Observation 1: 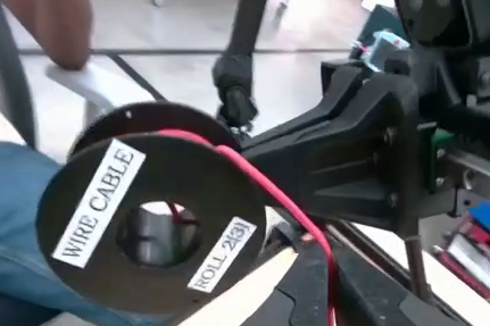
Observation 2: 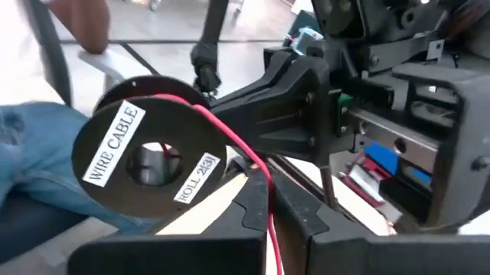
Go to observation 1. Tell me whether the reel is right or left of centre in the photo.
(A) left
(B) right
(A)
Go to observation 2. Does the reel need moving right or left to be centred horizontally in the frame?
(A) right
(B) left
(A)
